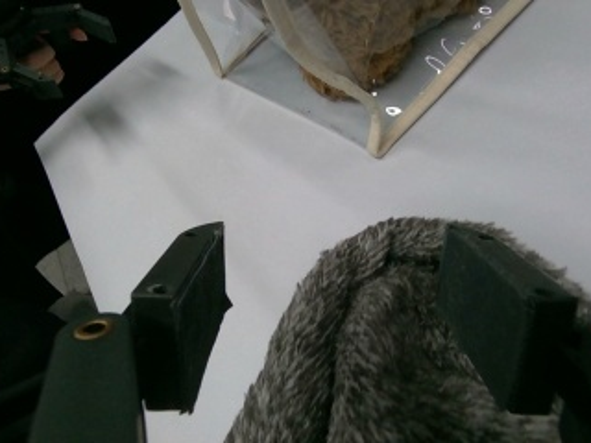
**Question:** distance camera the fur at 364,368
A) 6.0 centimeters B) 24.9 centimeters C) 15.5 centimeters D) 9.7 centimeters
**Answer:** C)

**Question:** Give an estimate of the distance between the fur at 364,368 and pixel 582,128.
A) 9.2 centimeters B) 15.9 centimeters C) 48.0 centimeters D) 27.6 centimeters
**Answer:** B)

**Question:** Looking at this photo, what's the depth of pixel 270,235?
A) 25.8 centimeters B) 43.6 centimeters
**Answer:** A)

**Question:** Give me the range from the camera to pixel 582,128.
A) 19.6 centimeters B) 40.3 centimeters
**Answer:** A)

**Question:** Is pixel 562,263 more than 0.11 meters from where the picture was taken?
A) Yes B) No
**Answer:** A)

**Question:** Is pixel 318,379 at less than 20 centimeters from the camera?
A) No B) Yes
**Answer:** B)

